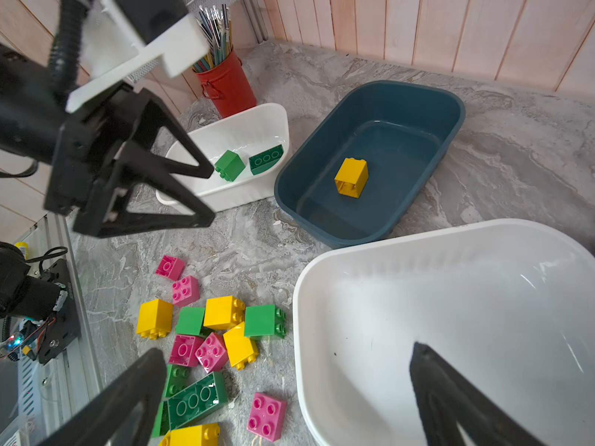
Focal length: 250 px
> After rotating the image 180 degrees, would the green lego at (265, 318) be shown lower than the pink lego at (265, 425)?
yes
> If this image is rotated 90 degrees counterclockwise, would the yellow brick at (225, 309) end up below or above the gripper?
below
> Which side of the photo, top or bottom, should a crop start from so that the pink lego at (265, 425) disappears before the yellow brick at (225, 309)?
bottom
